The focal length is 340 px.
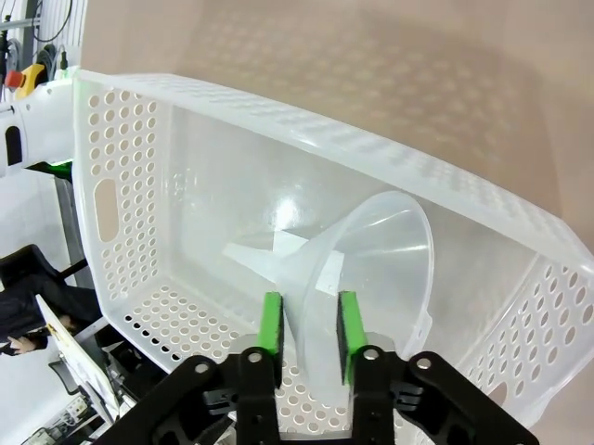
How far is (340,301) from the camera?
144 millimetres

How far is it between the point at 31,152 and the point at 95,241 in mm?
313

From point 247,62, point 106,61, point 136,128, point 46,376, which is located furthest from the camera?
point 46,376

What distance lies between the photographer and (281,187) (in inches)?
8.27

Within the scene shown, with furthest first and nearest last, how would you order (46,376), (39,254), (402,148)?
(46,376) → (39,254) → (402,148)

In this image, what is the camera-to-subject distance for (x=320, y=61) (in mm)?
166

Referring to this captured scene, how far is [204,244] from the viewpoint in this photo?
26.7 centimetres

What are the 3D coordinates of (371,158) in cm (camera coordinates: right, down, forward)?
(2.4, -2.3, 10.9)

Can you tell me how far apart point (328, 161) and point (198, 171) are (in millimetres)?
104

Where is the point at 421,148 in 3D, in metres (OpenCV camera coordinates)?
(0.062, -0.040, 0.160)

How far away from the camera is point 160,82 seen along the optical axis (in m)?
0.165

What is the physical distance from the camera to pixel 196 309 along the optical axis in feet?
0.957

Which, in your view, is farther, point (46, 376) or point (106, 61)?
point (46, 376)

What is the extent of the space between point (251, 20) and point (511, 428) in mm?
223

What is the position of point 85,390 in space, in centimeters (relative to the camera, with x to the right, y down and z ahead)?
(-124.0, 95.2, 153.0)

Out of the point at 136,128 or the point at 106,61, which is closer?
the point at 136,128

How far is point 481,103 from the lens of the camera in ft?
0.446

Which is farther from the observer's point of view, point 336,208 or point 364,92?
point 336,208

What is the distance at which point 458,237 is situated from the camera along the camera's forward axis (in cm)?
16.8

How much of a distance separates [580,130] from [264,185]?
18.6 centimetres

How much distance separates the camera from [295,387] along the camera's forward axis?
0.245 m

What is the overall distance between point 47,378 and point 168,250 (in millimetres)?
4010

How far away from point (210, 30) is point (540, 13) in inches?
7.48
